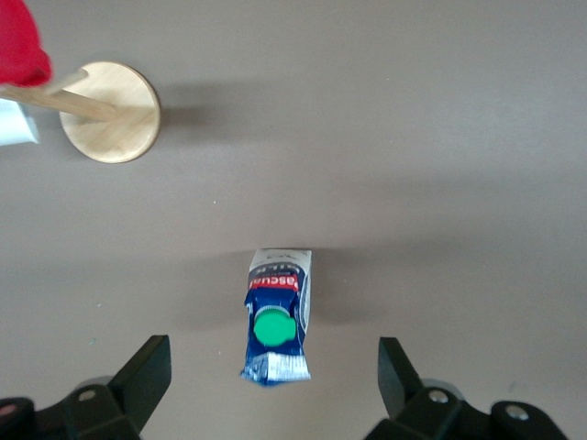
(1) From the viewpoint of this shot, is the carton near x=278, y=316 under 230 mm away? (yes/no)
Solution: no
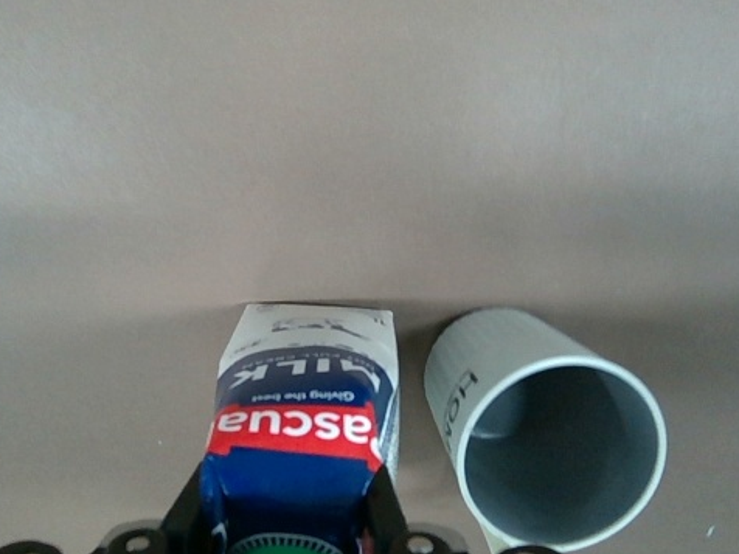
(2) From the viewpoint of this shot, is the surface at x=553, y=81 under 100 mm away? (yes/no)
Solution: no
